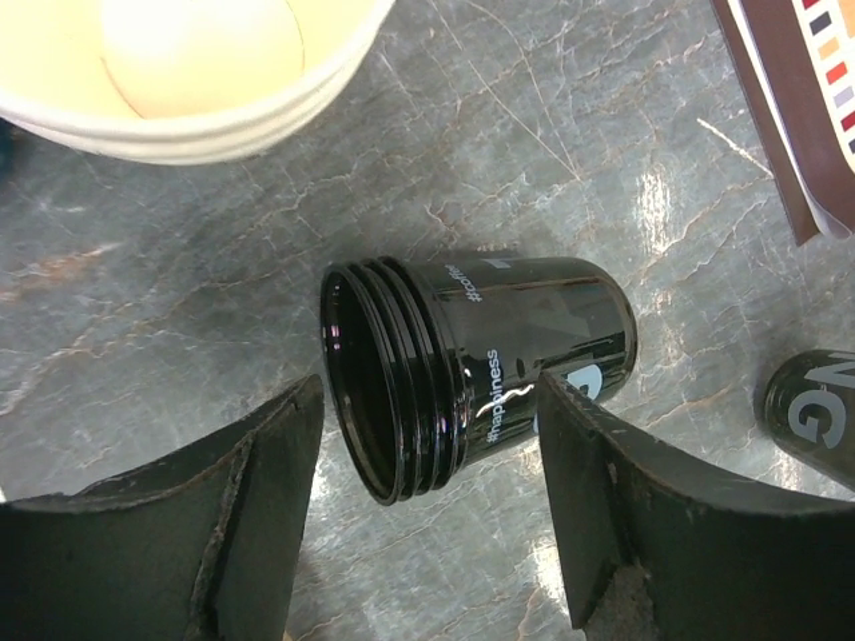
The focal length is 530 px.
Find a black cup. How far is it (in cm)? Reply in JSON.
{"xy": [437, 347], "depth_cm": 16.0}
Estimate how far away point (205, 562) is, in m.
0.07
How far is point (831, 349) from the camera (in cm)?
31.9
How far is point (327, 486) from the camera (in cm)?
24.4
